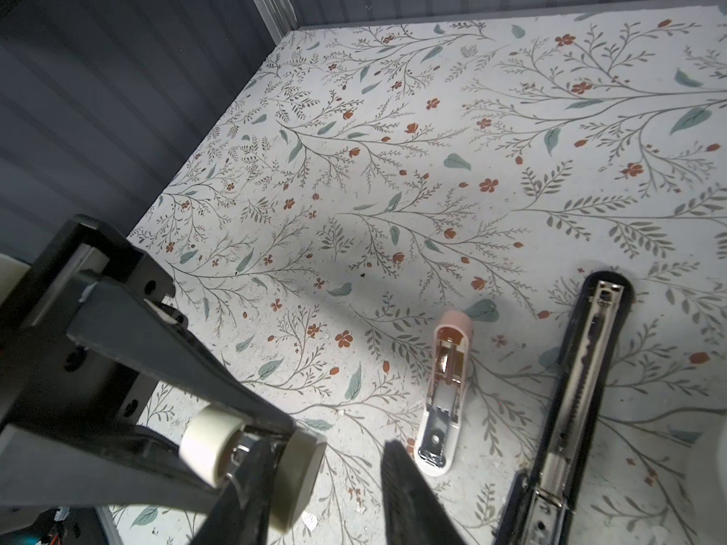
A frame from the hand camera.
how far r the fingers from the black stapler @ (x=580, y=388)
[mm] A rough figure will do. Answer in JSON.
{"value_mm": 190}

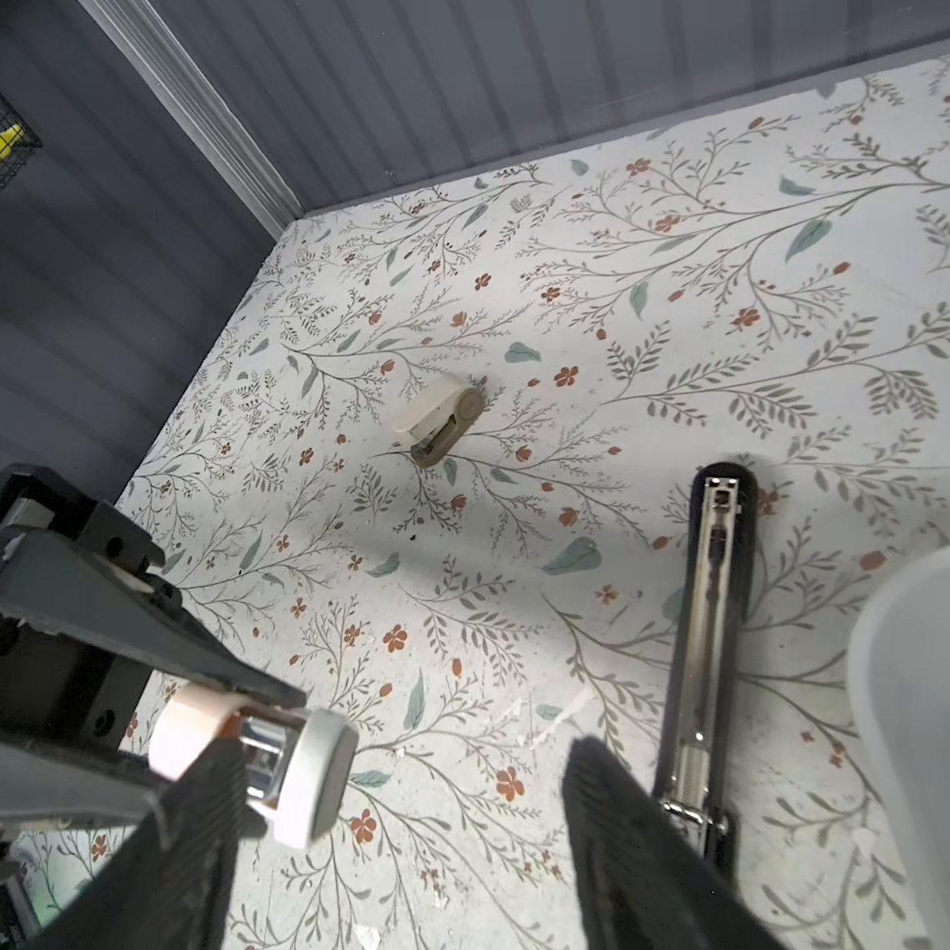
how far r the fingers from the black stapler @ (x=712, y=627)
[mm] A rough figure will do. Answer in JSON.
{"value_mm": 186}

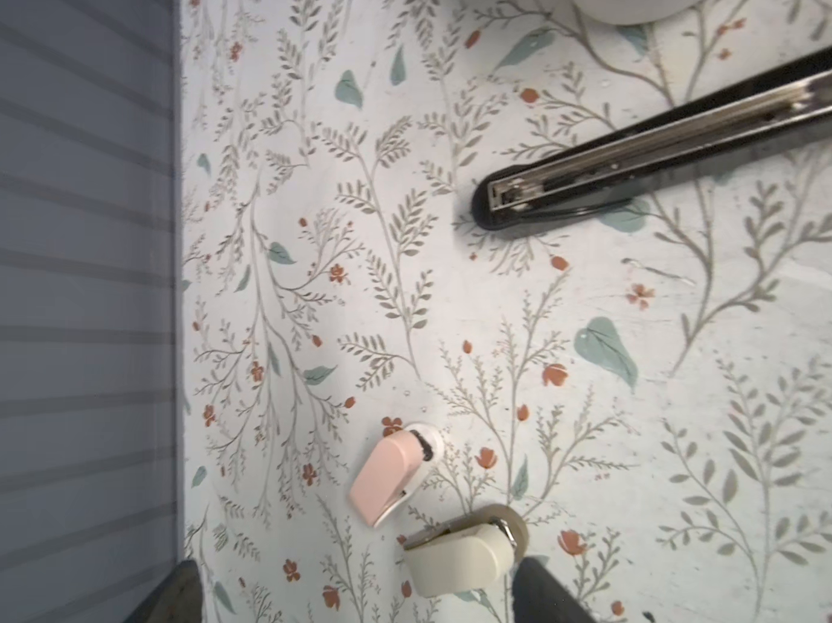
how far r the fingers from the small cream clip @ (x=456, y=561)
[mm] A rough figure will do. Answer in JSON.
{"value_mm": 120}

